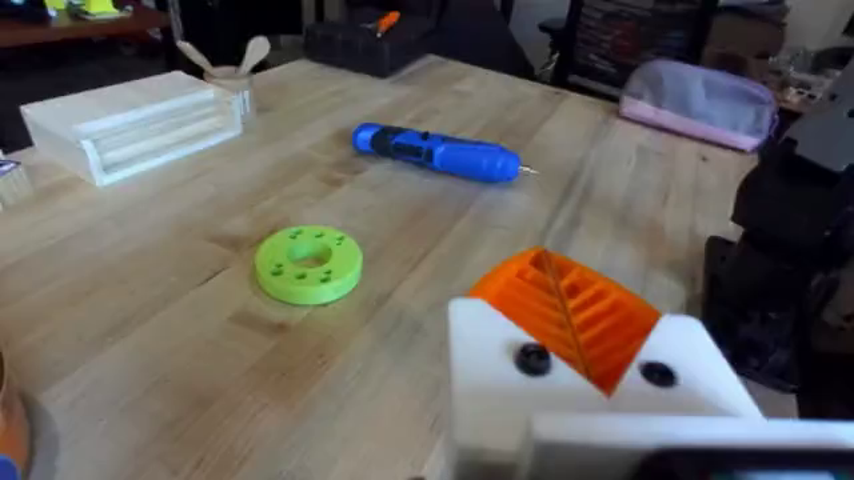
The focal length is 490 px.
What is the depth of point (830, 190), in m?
0.339
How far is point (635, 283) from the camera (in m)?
0.464
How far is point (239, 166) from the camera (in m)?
0.556
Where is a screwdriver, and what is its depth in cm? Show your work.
Pixel: (434, 151)
Endpoints: (353, 139), (521, 168)
Size in the image = √((521 − 353)² + (168 − 139)²) = 170 px
True size ≈ 20.6 cm
Depth = focal length × true size ÷ size in the image = 490 × 20.6 ÷ 170 = 59.4 cm
